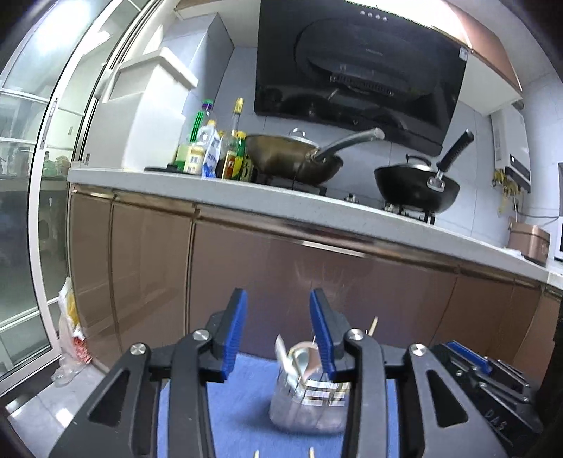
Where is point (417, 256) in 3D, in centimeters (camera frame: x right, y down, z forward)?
(26.3, 3.6, 34.8)

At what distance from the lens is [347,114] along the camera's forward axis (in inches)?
30.81

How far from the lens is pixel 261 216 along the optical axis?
1.221ft

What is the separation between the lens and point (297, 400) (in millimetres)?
215

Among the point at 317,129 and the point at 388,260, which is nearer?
the point at 388,260

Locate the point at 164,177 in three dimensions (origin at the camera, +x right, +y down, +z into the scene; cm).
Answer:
(-23.1, -11.9, 38.0)

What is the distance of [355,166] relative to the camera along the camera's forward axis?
877 millimetres

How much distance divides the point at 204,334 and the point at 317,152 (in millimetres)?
517

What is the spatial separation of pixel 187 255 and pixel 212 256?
0.06 m

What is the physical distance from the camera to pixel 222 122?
919mm

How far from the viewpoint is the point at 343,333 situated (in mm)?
81

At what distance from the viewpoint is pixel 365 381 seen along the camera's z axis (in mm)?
54

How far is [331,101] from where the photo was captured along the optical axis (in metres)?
0.75

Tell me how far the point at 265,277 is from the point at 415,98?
899mm

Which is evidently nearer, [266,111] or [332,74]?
[332,74]

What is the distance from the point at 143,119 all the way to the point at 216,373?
589 mm

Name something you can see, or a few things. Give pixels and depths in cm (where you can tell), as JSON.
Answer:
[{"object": "clear tub", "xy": [309, 408]}, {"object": "glass sliding door", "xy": [32, 211]}, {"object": "plastic bag", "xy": [71, 325]}, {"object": "white counter", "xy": [246, 195], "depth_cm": 36.5}, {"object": "black wok", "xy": [415, 185], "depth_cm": 52.2}, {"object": "blue mat", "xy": [239, 405], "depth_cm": 27.0}]

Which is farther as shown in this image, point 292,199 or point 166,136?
point 166,136
